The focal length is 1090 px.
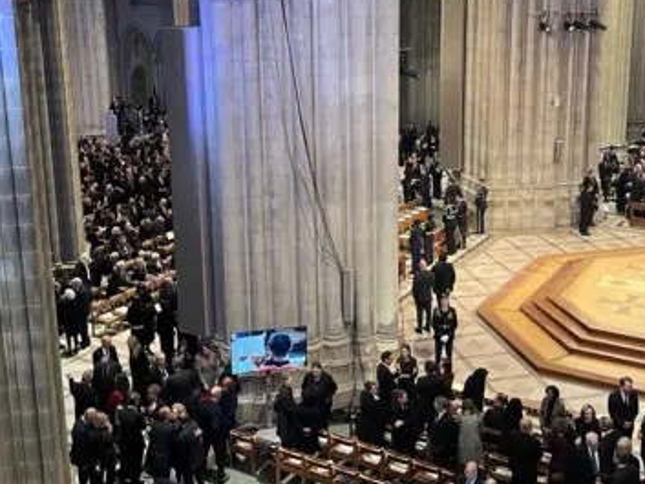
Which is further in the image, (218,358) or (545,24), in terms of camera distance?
(545,24)

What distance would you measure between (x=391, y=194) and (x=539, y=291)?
220 inches

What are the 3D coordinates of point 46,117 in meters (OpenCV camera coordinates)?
(-4.79, -2.16, 18.93)

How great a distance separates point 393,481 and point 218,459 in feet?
7.79

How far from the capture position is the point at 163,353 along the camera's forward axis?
17101mm

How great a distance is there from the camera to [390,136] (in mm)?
15187

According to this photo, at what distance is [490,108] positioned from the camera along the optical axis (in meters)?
24.3

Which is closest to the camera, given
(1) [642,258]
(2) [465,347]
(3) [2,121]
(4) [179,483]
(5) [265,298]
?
(3) [2,121]

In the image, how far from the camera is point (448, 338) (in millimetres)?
16456

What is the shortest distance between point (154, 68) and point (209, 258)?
28.0 meters

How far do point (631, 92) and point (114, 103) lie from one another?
57.5 feet

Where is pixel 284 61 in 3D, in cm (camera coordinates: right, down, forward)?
(-51, -238, 1442)

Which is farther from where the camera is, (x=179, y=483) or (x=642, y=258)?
(x=642, y=258)

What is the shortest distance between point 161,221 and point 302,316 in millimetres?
7771

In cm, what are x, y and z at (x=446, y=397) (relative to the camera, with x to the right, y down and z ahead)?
(154, 193, 1347)

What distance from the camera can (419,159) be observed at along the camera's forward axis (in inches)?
1095

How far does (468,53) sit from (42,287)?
53.3 ft

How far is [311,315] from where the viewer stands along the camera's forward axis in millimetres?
15327

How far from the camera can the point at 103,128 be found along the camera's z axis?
3610cm

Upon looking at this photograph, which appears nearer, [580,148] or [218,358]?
[218,358]

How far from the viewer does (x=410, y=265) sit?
875 inches

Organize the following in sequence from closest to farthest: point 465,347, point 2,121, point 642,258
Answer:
point 2,121
point 465,347
point 642,258

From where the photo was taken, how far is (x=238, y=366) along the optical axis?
1407 cm
